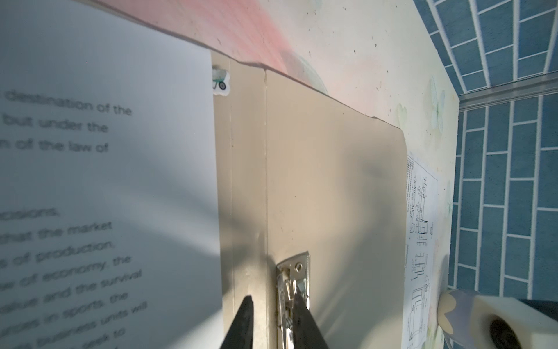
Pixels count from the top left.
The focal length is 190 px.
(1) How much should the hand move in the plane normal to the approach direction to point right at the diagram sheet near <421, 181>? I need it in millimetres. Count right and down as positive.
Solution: [+253, +45]
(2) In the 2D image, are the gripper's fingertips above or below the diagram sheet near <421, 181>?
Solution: Below.
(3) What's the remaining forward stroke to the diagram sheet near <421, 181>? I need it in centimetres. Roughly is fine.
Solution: 23
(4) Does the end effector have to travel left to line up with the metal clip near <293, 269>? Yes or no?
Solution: No.
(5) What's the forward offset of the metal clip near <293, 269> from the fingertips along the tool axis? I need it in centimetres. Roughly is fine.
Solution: 3
